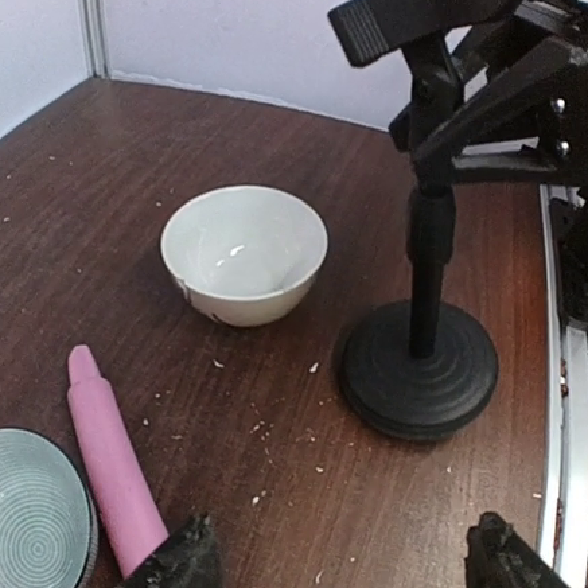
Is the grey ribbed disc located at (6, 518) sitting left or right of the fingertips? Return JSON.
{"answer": "left"}
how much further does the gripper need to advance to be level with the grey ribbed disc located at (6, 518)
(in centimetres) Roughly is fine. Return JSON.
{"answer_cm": 6}
